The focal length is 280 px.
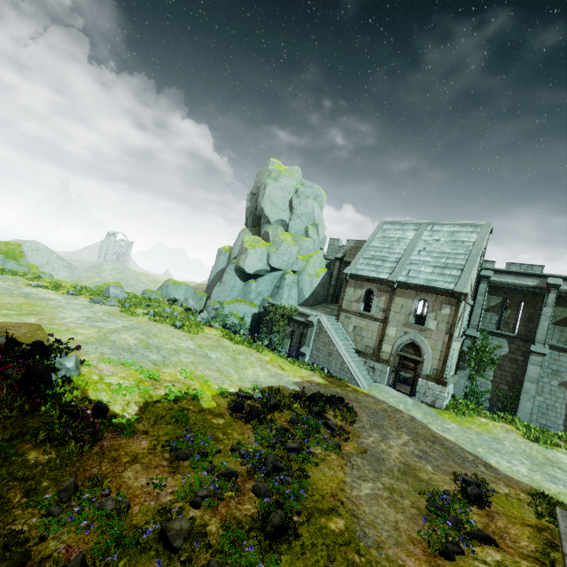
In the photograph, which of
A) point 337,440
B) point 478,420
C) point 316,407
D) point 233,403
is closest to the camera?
point 337,440

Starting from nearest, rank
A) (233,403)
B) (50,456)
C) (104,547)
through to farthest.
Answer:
(104,547) < (50,456) < (233,403)

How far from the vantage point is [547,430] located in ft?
56.1

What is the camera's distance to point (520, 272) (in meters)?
20.0

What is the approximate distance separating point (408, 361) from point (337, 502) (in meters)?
17.0

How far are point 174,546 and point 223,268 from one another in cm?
2961

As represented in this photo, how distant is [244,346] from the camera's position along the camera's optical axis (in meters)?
19.2

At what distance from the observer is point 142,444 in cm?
808

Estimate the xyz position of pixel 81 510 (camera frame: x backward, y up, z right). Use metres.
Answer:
(-5.68, -4.55, -4.04)

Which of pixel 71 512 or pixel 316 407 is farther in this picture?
pixel 316 407

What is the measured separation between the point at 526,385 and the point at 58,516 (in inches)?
945

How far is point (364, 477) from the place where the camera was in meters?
9.12

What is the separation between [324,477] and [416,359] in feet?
43.0

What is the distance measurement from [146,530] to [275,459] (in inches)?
156

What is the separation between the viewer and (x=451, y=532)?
292 inches

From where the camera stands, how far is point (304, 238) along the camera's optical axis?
98.3 ft

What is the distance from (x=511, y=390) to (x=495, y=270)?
329 inches

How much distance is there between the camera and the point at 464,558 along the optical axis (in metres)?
6.56

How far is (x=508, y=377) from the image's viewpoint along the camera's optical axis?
1944cm

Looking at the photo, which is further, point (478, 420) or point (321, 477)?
point (478, 420)

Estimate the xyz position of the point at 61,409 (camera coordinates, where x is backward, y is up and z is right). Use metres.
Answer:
(-7.37, -3.28, -5.77)

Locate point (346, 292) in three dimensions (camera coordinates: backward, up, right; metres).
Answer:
(-23.47, -0.77, 5.24)
